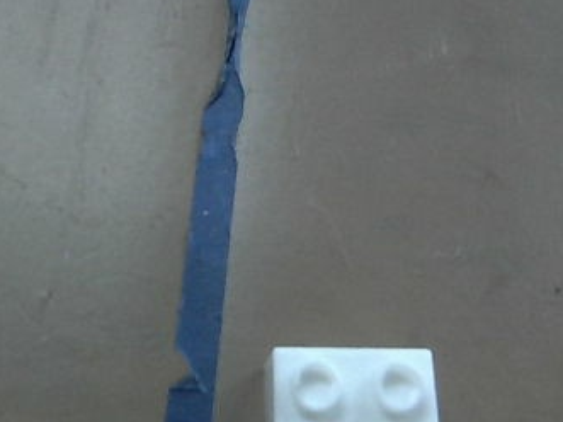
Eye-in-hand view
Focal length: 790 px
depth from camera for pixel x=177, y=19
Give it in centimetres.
20.6 cm.

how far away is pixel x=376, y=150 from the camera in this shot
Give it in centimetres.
19.6 cm.

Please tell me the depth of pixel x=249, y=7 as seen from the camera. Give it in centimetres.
20.9 cm.

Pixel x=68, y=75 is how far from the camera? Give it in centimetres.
19.7 cm.

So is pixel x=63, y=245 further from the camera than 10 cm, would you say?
Yes.

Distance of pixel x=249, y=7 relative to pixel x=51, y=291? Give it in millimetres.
91 mm.

